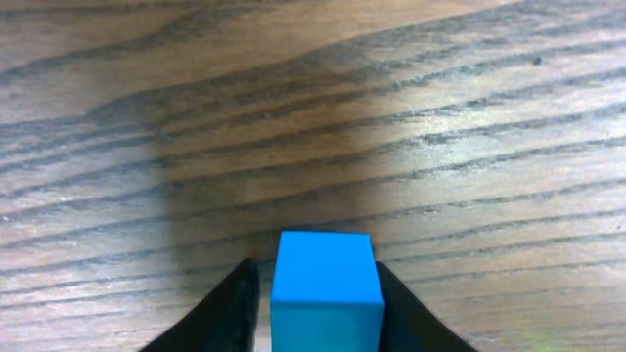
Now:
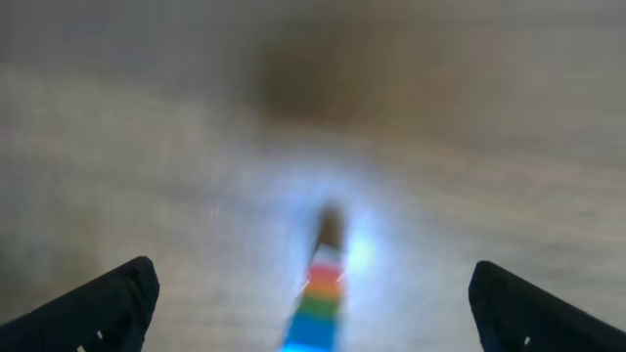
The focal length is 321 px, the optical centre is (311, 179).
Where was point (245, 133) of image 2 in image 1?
out of view
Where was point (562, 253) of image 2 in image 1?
out of view
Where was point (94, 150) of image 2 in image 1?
out of view
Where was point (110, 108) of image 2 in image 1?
out of view
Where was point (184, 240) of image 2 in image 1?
out of view
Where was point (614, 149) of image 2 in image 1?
out of view
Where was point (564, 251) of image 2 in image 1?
out of view
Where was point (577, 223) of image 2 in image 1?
out of view
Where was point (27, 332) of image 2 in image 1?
on the gripper
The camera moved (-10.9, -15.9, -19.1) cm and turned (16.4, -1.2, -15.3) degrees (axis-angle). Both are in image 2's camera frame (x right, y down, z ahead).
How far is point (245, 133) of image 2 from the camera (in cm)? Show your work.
Same point in image 1: out of view, so can't triangulate
Depth ≈ 26.2 cm
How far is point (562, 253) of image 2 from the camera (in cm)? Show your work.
Same point in image 1: out of view, so can't triangulate
Depth ≈ 24.9 cm
